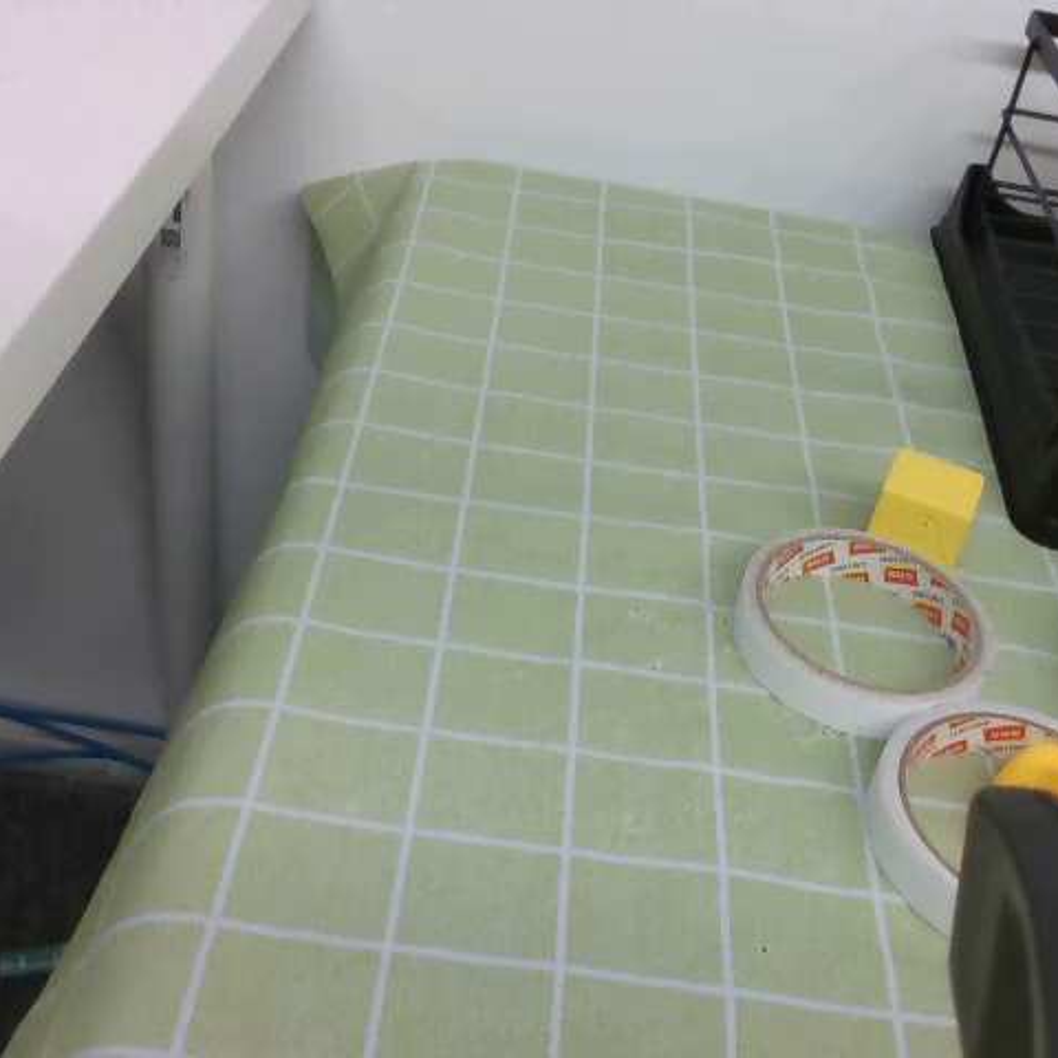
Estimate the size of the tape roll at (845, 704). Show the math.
Actual span ~ 9.1 cm
Opposite edges: (739, 598), (986, 672)
Span in pixels = sqrt((986 - 739)**2 + (672 - 598)**2) = 258 px
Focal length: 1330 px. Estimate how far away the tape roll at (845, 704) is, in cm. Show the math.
Depth = focal length * actual span / span in pixels = 1330 * 9.1 / 258 = 46.9 cm
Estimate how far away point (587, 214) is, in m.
0.745
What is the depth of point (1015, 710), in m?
0.457
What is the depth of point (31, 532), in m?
0.990
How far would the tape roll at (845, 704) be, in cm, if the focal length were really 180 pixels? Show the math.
Depth = focal length * actual span / span in pixels = 180 * 9.1 / 258 = 6.3 cm
